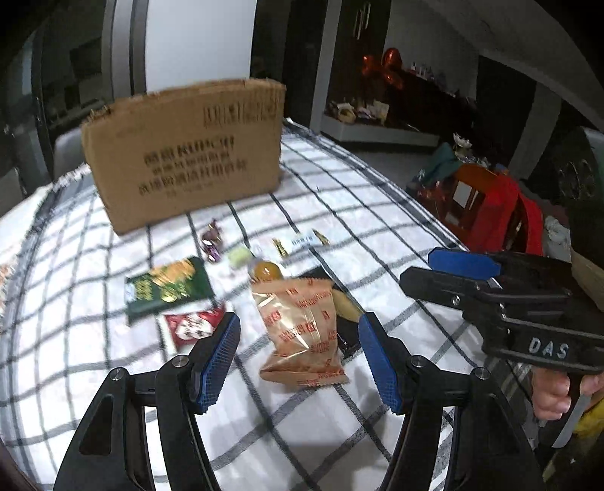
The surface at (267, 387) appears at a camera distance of 15.0 cm.
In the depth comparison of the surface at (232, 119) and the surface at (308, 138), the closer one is the surface at (232, 119).
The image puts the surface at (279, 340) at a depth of 14.8 cm.
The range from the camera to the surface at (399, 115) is 235.6 cm.
